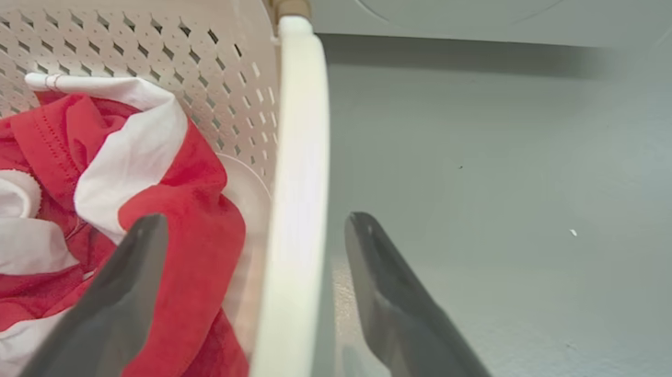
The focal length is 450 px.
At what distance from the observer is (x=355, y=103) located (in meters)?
0.279

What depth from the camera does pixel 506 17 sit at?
0.278 meters

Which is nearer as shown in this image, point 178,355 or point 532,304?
point 178,355

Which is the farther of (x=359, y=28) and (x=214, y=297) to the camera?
(x=359, y=28)

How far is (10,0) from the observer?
0.182 meters

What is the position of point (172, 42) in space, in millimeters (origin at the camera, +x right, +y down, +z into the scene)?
(-69, -62, 187)

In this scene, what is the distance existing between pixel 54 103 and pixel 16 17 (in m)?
0.040

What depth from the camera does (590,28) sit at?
0.282 m

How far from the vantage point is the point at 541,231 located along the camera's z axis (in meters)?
0.250

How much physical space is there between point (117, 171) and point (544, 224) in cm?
21.6

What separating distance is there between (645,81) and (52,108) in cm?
32.2

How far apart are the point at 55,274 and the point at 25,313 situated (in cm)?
2.1

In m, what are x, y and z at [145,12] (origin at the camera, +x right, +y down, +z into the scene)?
(-0.077, -0.072, 0.180)

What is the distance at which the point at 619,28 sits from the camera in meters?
0.281

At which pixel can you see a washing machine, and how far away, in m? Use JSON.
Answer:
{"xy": [585, 19], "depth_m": 0.277}

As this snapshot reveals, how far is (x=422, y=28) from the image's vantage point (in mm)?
286

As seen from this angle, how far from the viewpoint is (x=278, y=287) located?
76 mm

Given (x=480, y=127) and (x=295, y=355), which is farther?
(x=480, y=127)
